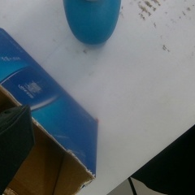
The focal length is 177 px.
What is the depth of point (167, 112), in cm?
35.3
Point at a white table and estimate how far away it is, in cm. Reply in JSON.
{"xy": [173, 77], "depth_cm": 33.6}
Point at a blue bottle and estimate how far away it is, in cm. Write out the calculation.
Position in the image: (91, 19)
Endpoints: (67, 22), (116, 22)
Size in the image = 116 - 67 = 49 px
Real size ≈ 7.5 cm
Depth = focal length · real size / size in the image = 177 · 7.5 / 49 = 27.1 cm
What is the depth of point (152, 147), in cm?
37.2
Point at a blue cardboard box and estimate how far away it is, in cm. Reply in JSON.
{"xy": [51, 106], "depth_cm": 23.3}
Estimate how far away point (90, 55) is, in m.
0.323
